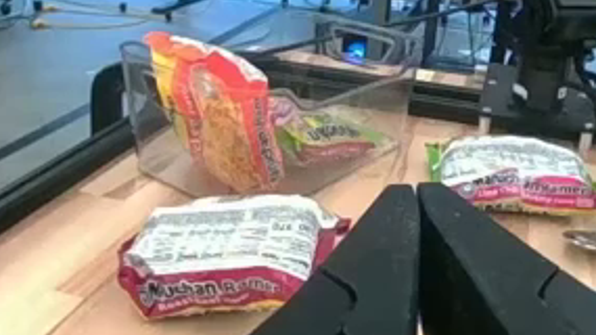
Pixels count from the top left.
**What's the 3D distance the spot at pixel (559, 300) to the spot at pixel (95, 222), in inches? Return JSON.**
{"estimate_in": 19.0}

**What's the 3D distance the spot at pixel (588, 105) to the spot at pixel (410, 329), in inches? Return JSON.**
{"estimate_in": 28.5}

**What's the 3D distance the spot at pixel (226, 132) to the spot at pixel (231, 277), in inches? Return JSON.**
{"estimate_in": 6.1}

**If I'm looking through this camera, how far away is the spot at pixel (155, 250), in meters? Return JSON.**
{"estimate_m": 0.414}

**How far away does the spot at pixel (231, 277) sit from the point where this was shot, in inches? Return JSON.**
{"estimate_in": 15.1}

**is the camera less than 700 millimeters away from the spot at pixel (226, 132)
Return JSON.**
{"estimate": true}

